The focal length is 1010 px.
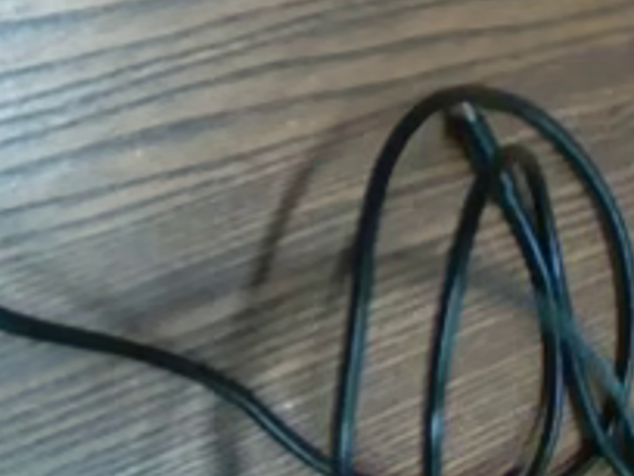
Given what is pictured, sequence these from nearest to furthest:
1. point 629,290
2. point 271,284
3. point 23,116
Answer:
point 23,116 < point 271,284 < point 629,290

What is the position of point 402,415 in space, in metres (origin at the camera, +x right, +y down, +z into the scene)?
(0.023, 0.048, 0.281)

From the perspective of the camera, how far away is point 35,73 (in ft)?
0.74

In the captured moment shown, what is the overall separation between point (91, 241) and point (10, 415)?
4.3cm

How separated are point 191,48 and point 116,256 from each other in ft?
0.17

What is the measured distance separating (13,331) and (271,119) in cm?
8.0

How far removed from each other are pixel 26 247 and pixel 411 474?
0.12m

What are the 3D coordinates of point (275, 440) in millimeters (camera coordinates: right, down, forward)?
(-11, 51, 263)

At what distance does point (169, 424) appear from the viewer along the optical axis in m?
0.25

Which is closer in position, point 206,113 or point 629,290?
point 206,113

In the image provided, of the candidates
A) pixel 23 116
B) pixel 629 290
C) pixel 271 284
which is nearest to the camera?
pixel 23 116

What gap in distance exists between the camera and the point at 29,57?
0.23m

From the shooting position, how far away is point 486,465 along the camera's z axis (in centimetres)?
29.7

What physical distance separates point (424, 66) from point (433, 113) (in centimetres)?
1.3

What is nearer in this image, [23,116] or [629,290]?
[23,116]

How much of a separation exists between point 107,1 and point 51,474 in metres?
0.11

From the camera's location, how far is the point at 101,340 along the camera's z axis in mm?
239

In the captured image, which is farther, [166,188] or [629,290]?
[629,290]

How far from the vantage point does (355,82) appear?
0.26 m

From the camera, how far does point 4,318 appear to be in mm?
228

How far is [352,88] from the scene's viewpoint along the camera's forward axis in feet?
0.86

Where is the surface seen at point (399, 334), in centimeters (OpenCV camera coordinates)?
(2.2, 2.6, 27.8)

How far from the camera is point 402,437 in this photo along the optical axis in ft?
0.93
